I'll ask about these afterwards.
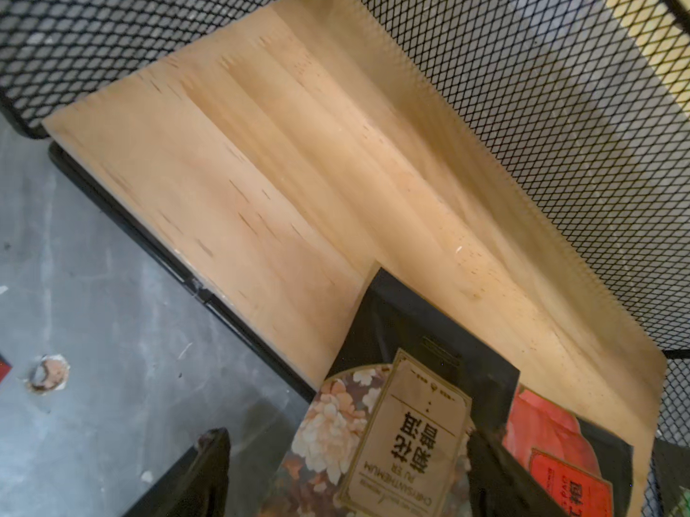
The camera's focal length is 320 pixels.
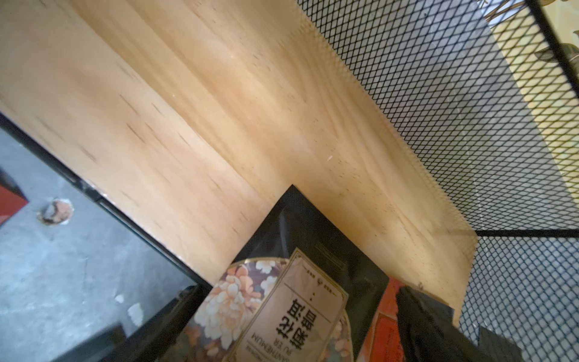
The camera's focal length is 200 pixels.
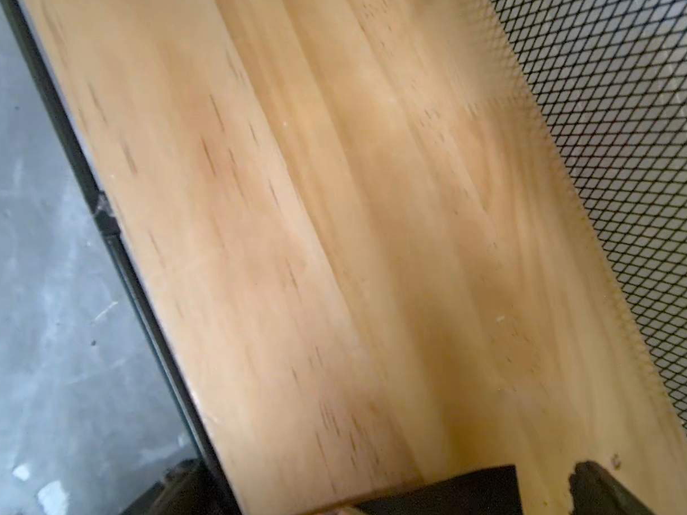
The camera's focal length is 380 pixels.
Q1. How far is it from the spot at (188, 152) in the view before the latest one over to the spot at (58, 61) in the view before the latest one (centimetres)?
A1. 6.4 cm

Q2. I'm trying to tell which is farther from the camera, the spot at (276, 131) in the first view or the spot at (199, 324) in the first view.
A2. the spot at (276, 131) in the first view

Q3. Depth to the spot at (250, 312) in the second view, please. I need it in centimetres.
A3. 7.5 cm

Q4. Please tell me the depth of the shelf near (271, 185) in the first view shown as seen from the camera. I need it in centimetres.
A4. 13.3 cm

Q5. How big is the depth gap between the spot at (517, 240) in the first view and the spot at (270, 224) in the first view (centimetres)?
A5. 5.1 cm

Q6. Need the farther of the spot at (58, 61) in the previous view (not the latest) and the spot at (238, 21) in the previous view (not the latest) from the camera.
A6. the spot at (238, 21) in the previous view (not the latest)

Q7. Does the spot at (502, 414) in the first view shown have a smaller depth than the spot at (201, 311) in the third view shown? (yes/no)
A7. no

